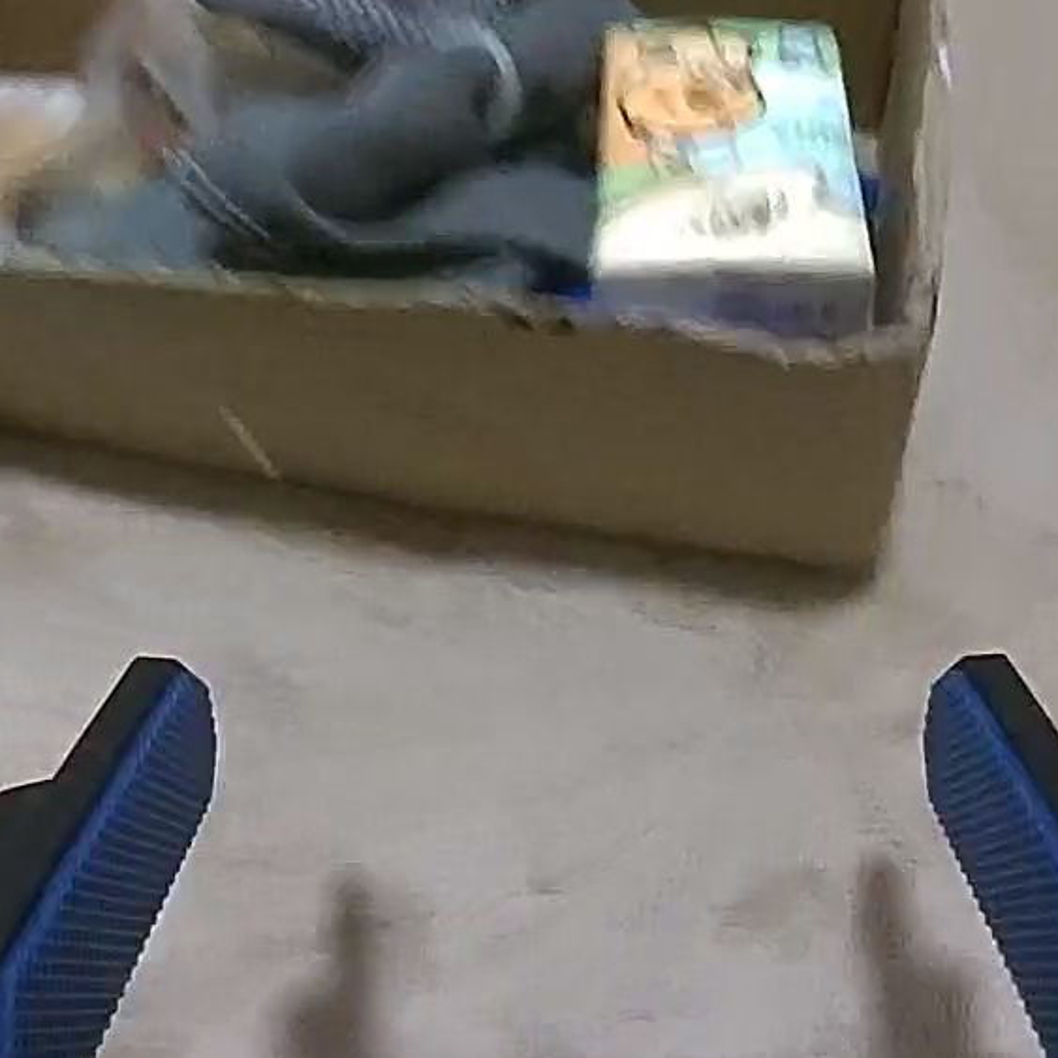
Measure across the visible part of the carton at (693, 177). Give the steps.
Actual size ≈ 4.4 cm
Endpoints: (598, 177), (859, 177)
Apparent size = 859 - 598 = 261 px
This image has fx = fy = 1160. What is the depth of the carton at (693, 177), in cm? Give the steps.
Depth = focal length * actual size / apparent size = 1160 * 4.4 / 261 = 19.6 cm
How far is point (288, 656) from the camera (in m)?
0.198
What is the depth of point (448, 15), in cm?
21.8
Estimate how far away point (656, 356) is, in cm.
15.1
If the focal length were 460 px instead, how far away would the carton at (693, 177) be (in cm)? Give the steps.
Depth = focal length * actual size / apparent size = 460 * 4.4 / 261 = 7.8 cm
